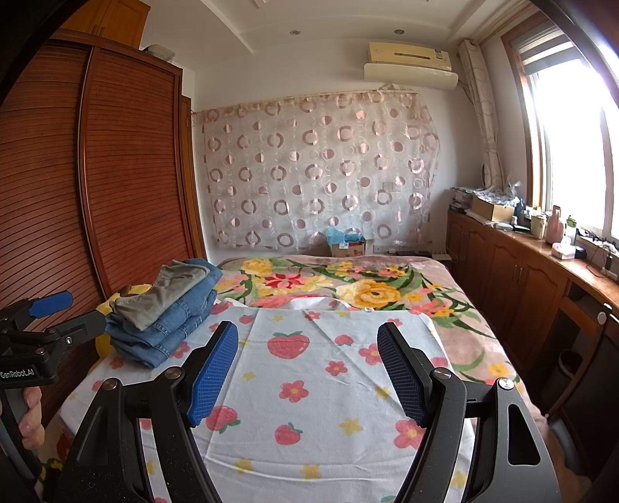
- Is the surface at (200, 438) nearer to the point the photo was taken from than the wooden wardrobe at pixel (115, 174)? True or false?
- True.
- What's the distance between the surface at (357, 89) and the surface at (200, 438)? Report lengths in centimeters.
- 240.2cm.
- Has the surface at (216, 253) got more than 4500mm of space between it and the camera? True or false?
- False.
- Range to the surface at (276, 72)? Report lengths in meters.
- 1.751m.
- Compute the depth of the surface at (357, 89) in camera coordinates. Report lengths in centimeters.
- 170.3cm.
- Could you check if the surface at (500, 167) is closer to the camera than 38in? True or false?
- False.
